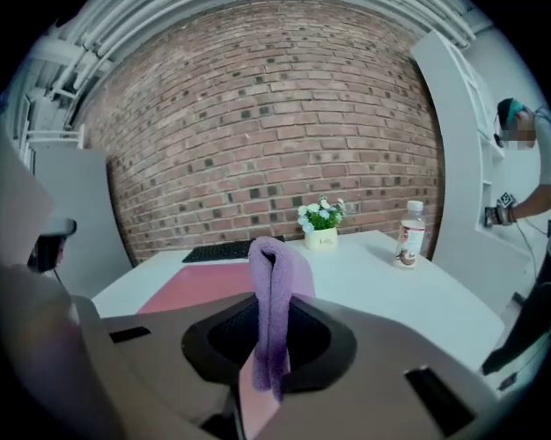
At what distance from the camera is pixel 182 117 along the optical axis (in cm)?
47.9

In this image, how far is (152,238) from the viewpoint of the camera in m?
0.64

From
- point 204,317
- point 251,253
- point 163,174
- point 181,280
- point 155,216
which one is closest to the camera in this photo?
point 204,317

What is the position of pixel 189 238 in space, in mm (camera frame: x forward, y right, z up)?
(626, -453, -92)

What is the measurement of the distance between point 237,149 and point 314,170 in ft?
1.12

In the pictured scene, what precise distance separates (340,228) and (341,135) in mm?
423

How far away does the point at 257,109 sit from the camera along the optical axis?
481 millimetres

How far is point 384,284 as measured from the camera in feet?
0.80

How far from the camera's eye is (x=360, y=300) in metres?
0.23

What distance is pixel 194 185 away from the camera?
1.843 ft

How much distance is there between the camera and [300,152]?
1.724ft

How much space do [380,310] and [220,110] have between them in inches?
33.68

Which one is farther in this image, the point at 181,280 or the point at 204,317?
the point at 181,280

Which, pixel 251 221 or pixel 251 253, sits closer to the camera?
pixel 251 253

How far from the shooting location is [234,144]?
51.9cm

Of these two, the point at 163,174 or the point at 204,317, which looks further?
the point at 163,174

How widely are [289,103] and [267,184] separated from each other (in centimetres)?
37.4

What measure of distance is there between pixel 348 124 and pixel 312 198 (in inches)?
15.08

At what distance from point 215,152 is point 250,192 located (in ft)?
0.79

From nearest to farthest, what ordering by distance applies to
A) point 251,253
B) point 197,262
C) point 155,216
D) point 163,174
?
point 251,253
point 197,262
point 163,174
point 155,216

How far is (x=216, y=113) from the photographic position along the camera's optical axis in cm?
48.1

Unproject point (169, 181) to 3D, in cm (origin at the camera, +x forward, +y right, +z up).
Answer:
(55.5, -53.3, 19.9)

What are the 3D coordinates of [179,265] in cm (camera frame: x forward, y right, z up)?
(47.1, -40.9, -18.8)
